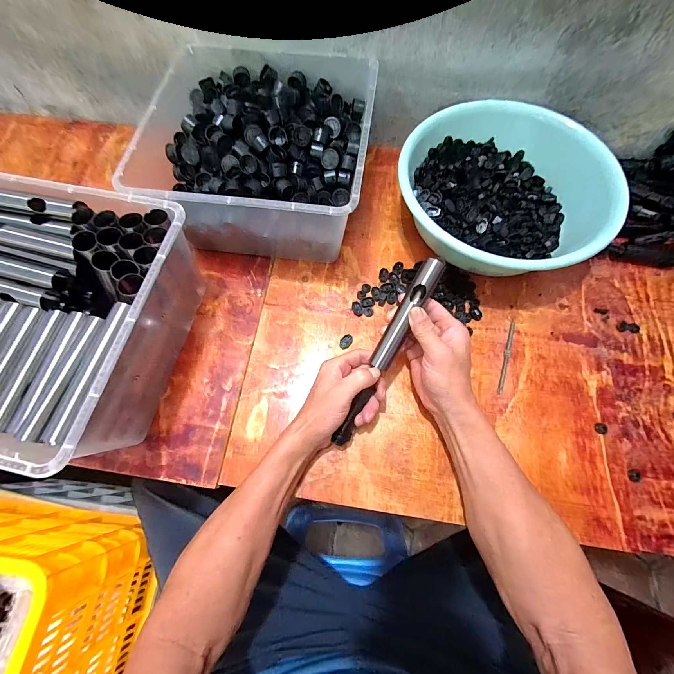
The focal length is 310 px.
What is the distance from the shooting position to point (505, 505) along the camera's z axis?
0.31 meters

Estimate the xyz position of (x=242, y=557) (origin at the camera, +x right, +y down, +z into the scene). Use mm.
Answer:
(-98, 228, 317)

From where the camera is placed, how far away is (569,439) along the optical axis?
0.39 metres

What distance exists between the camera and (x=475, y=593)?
45.2 cm

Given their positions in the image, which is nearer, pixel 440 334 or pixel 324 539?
pixel 440 334

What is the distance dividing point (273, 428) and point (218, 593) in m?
0.17

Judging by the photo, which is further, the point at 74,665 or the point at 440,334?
the point at 74,665

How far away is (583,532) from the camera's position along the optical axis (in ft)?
1.17

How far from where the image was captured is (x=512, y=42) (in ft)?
1.38

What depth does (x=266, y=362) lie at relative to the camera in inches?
17.22

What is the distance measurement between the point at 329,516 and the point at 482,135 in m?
0.95

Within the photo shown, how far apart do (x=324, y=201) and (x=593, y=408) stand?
0.47 meters

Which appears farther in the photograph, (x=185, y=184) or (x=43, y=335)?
(x=185, y=184)

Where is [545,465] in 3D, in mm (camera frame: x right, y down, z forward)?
(261, 161, 384)

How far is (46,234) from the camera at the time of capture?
0.36 meters

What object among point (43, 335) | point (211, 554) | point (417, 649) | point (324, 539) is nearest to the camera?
point (211, 554)

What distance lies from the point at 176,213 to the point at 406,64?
0.41 metres

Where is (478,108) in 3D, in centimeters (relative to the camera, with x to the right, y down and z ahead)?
(21.9, -35.4, 47.5)

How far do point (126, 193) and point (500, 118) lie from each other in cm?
55.3

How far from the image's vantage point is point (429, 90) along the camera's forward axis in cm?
48.6

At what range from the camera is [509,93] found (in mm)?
474

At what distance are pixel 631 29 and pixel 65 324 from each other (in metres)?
0.79

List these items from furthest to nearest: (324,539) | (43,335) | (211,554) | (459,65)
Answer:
(324,539), (459,65), (43,335), (211,554)
